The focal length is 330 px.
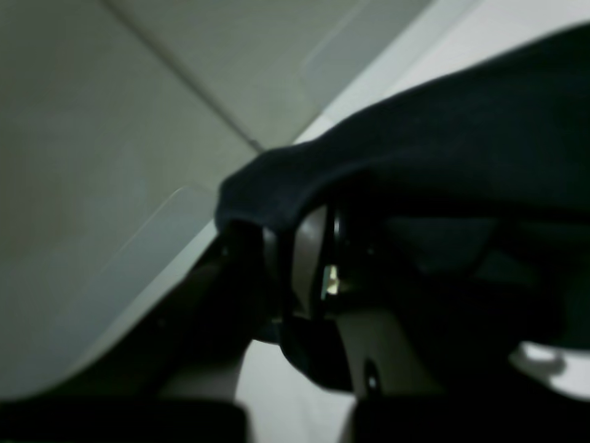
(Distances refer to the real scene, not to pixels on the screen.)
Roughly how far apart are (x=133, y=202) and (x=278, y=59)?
0.948ft

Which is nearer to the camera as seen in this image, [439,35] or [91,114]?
[91,114]

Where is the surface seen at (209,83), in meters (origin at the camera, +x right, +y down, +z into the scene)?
(-0.111, -0.179, 0.438)

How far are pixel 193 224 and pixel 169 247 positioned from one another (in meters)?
0.056

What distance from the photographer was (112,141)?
1.375 ft

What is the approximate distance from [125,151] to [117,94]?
7.5cm

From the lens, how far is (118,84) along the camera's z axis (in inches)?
15.05

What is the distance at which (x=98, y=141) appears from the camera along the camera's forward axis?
41.0cm

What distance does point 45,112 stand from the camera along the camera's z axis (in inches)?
14.27

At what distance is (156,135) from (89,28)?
0.136 metres

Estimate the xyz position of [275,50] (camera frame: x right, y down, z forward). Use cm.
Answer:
(-2.6, -23.1, 45.5)

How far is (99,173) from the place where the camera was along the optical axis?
17.08 inches

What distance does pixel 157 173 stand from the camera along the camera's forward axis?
1.563ft

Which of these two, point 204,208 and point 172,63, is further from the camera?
point 204,208

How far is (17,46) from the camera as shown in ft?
1.042

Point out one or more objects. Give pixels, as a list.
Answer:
- t-shirt (481, 123)

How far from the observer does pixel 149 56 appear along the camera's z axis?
0.382 meters
